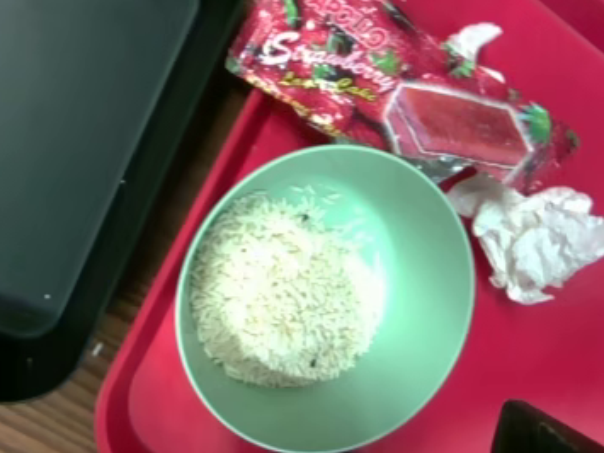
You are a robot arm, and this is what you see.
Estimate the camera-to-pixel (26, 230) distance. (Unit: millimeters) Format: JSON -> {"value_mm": 207}
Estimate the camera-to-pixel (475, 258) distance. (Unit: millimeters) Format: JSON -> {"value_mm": 283}
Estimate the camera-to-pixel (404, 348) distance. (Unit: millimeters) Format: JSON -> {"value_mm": 245}
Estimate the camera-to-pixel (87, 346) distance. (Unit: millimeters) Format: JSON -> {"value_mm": 184}
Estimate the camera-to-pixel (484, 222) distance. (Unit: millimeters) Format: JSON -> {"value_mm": 257}
